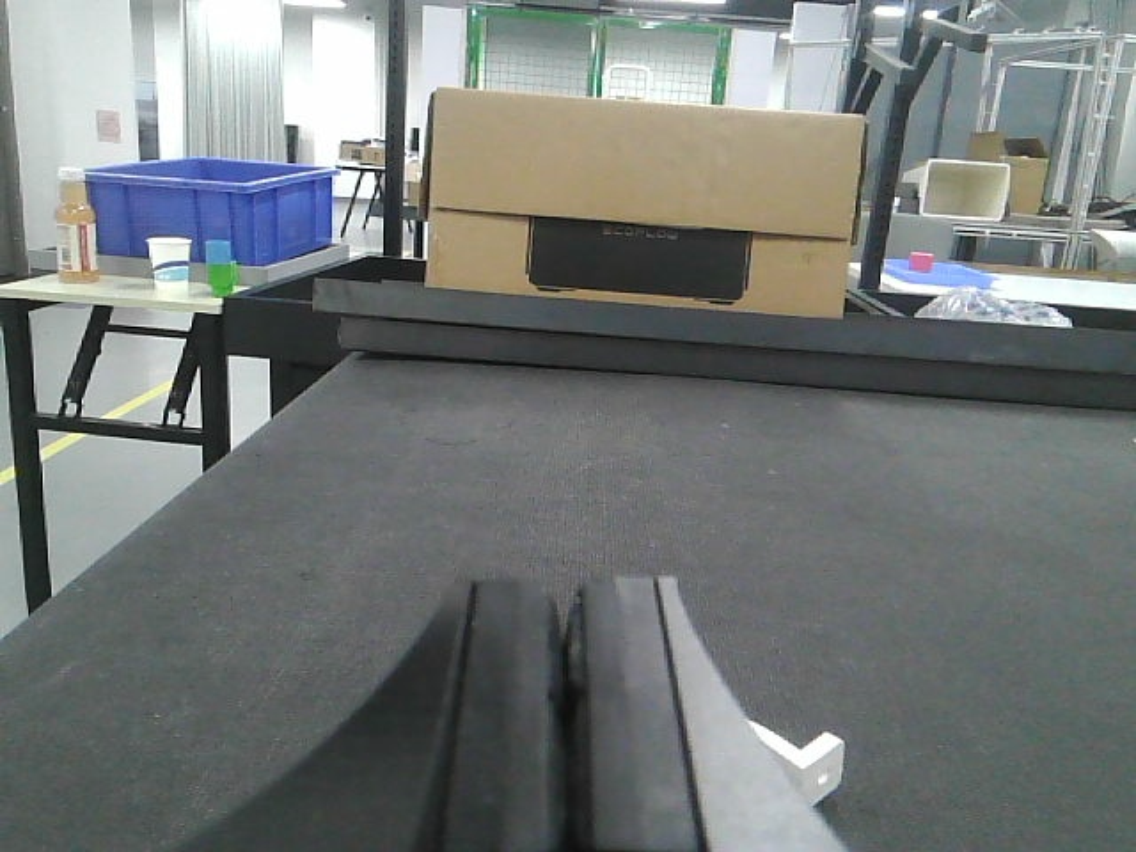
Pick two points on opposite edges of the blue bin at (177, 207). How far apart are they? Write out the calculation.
Real span ≈ 45.2 cm
Endpoints: (91, 202), (330, 218)
Apparent span = √((330 - 91)² + (218 - 202)²) = 240 px
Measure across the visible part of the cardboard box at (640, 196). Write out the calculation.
Real span ≈ 21.3 cm
Endpoints: (634, 300), (647, 103)
Apparent span = √((647 - 634)² + (300 - 103)²) = 197 px
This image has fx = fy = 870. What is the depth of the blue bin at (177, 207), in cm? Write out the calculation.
Depth = focal length · real span / apparent span = 870 · 45.2 / 240 = 163.8 cm
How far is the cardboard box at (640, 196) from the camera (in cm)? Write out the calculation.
Depth = focal length · real span / apparent span = 870 · 21.3 / 197 = 94.1 cm
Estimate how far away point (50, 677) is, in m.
0.40
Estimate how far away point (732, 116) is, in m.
0.94
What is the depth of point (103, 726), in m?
0.36
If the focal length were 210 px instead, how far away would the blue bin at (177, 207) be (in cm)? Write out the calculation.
Depth = focal length · real span / apparent span = 210 · 45.2 / 240 = 39.5 cm
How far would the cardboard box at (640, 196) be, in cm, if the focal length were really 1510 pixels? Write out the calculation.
Depth = focal length · real span / apparent span = 1510 · 21.3 / 197 = 163.3 cm
